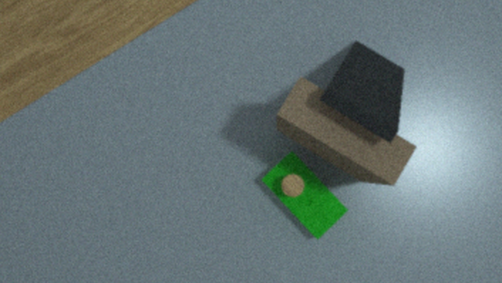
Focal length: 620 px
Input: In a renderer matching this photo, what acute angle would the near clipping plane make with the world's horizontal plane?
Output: ~4 degrees
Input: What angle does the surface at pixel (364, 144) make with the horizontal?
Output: ~0 degrees
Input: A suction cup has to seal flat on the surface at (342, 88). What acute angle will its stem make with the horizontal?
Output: ~25 degrees
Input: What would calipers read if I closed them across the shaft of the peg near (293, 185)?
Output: ~0.02 m
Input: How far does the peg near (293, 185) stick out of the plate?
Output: ~0.03 m
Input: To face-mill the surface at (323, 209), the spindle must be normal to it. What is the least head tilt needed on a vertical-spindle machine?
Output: ~0 degrees
